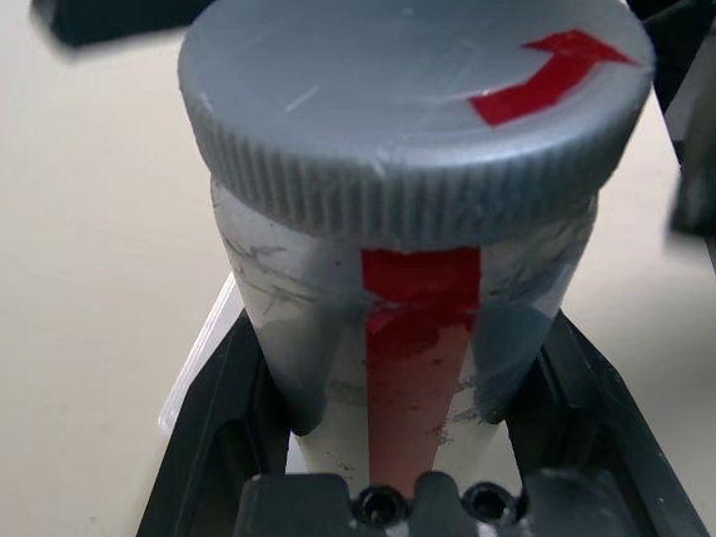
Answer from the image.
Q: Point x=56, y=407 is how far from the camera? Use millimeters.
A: 241 mm.
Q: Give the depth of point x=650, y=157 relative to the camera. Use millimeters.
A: 375 mm.
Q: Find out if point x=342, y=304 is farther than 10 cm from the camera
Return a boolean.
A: False
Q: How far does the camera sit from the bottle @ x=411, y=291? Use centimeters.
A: 5.9 cm.
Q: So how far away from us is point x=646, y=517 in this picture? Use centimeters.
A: 6.3 cm.
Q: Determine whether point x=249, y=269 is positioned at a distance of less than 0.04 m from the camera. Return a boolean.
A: False
